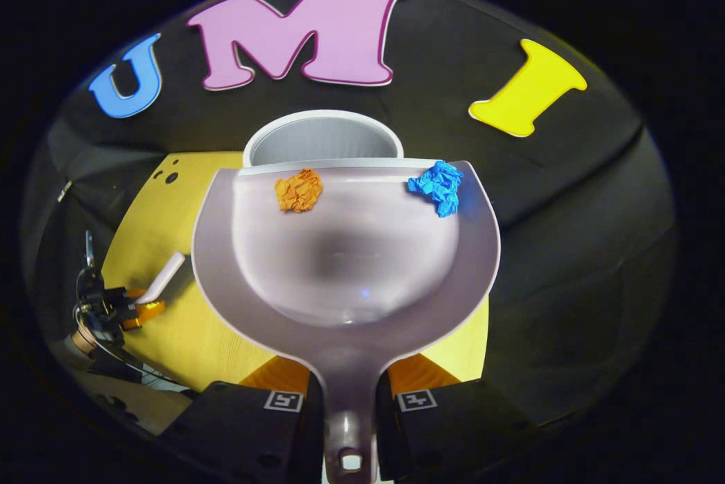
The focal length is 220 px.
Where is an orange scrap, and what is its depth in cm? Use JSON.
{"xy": [299, 189], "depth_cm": 16.3}
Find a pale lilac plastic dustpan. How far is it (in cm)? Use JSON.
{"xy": [345, 282], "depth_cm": 15.5}
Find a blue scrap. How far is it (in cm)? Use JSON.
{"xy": [437, 184], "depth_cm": 15.4}
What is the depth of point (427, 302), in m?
0.139
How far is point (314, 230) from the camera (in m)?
0.166
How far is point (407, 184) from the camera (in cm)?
16.4
